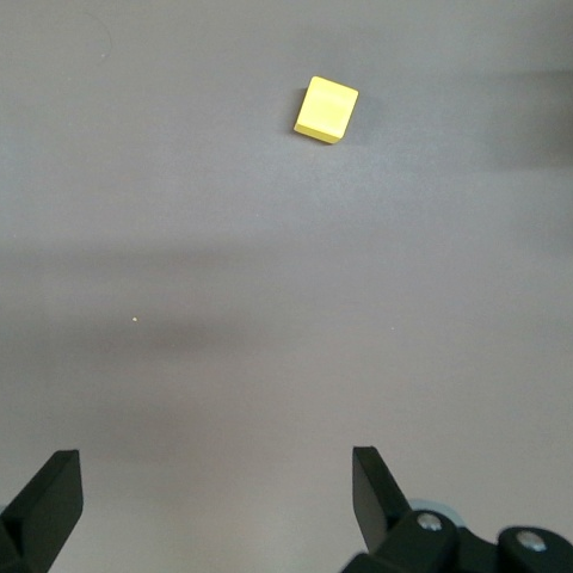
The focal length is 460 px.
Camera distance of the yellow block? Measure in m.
0.457 m
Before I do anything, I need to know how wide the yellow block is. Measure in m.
0.048 m
